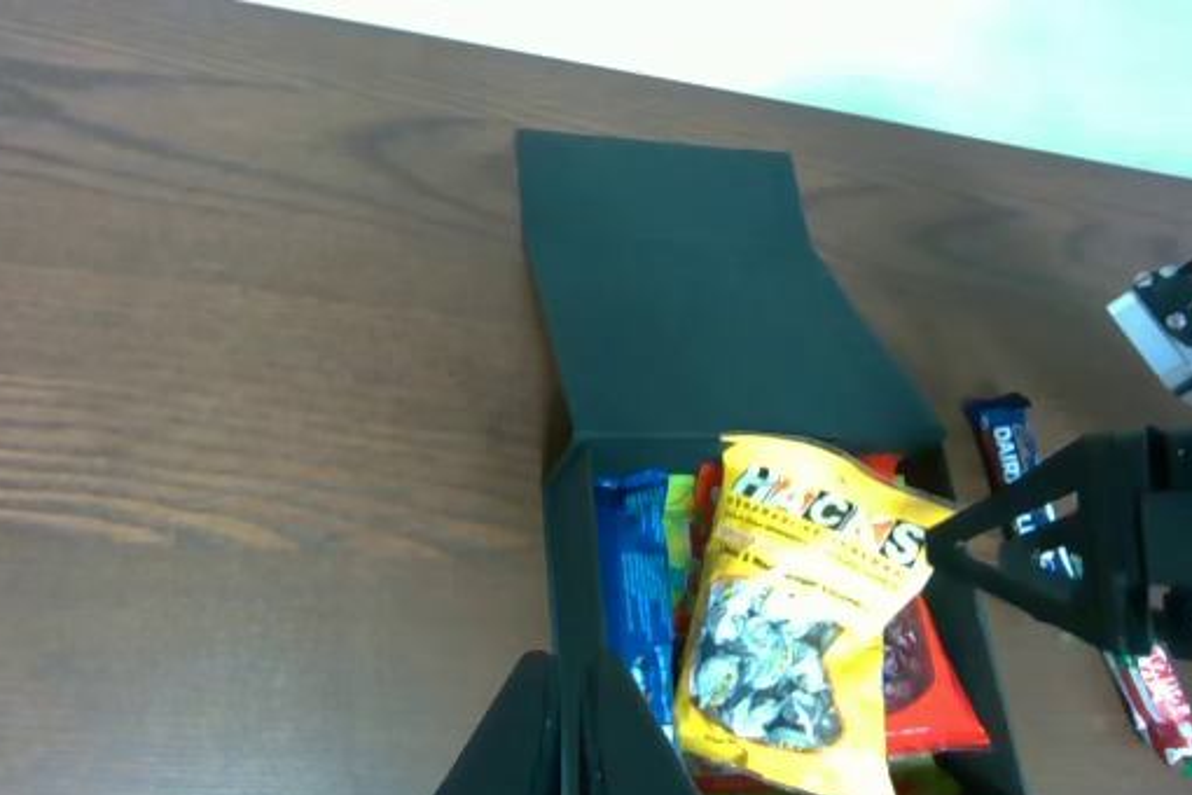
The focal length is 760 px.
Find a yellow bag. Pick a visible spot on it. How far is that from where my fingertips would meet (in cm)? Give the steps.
Where the fingertips would meet: at (559, 690), depth ~ 9.5 cm
Yellow bag: at (819, 569), depth ~ 34.5 cm
Forward = object depth - fingertip depth = 34.5 - 9.5 = 25.0 cm
Right of the fingertips ~ 11.5 cm
Down from the fingertips ~ 3.3 cm
Total distance = sqrt(forward**2 + right**2 + down**2) = sqrt(25.0**2 + 11.5**2 + 3.3**2) = 27.7 cm
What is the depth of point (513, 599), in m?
0.395
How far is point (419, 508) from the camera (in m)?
0.401
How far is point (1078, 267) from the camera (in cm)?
57.6
